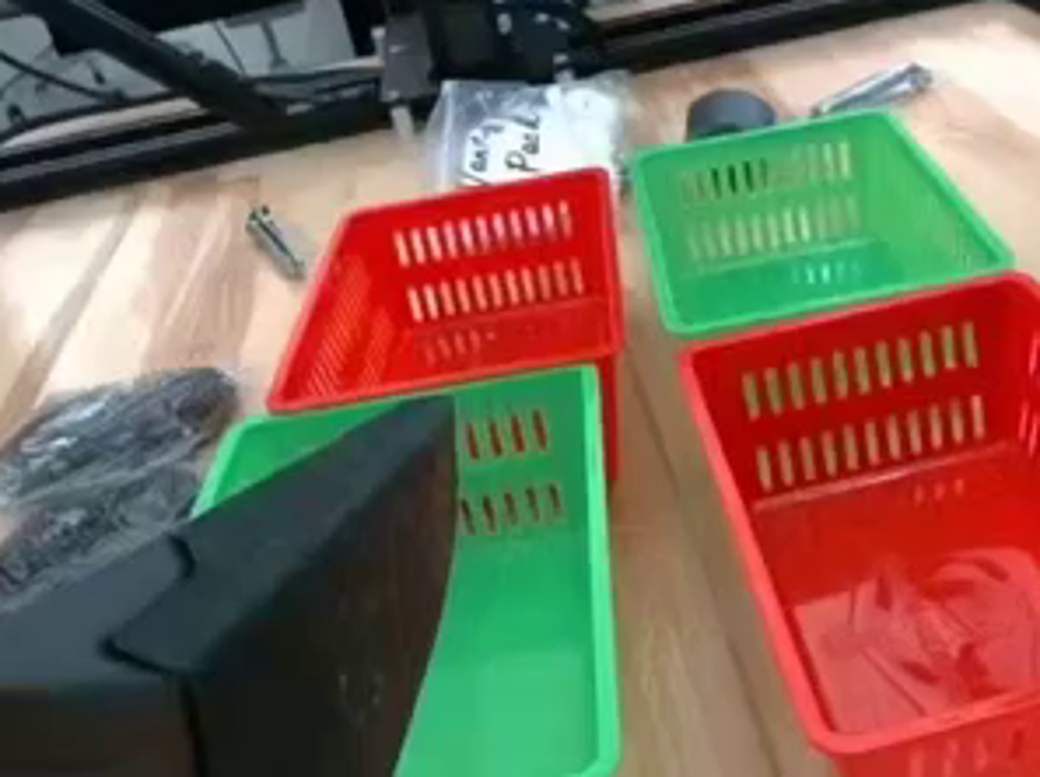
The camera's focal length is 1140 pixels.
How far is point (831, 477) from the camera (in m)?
0.36
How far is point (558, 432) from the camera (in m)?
0.35
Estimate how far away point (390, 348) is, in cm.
46.9
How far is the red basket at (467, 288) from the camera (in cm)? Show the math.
Actual size ≈ 12.0 cm
Edges: (323, 270), (622, 328)
Size in the image = √((622 − 323)² + (328 − 270)²) = 305 px
Depth = focal length × actual size / size in the image = 1140 × 12.0 / 305 = 44.9 cm
